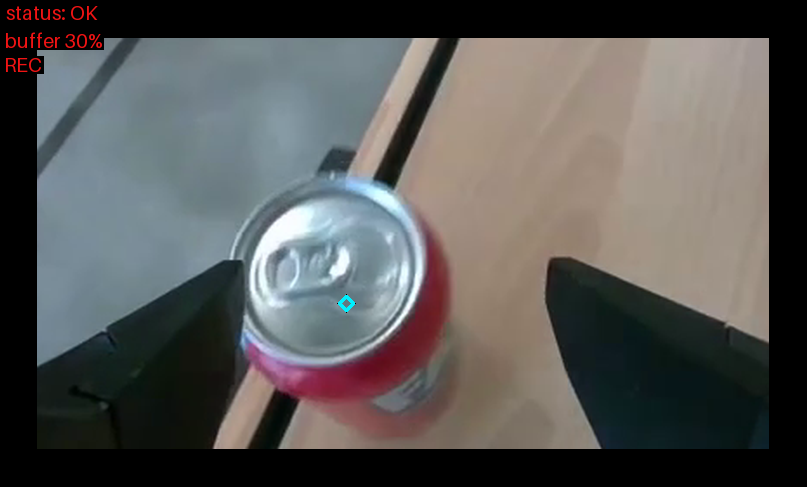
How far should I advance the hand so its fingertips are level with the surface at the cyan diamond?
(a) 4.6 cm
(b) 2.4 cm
(b)
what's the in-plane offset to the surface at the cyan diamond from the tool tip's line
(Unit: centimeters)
Left 1.1 cm, down 1.8 cm
